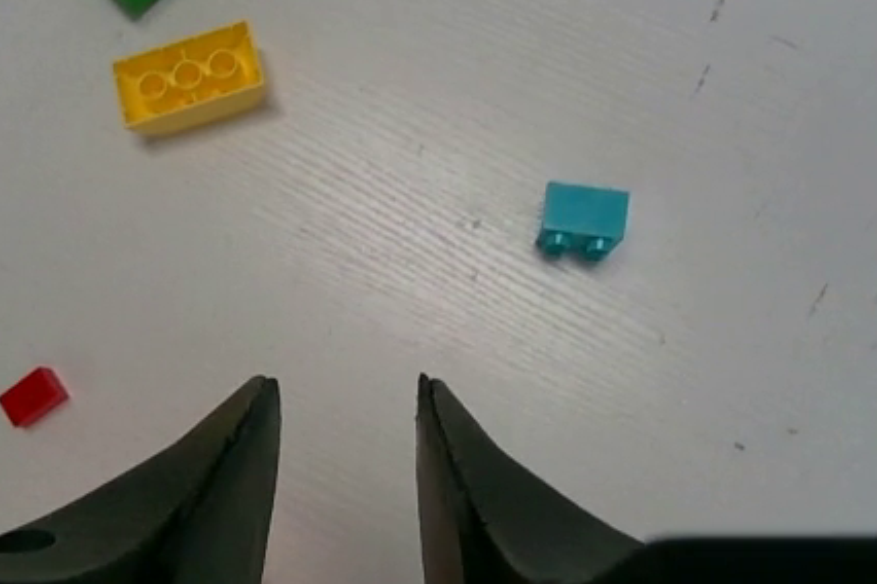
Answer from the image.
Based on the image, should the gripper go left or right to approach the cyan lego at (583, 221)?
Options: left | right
right

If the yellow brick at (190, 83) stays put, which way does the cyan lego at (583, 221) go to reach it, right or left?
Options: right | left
left

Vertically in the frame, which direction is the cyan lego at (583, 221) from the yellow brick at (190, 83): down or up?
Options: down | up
down

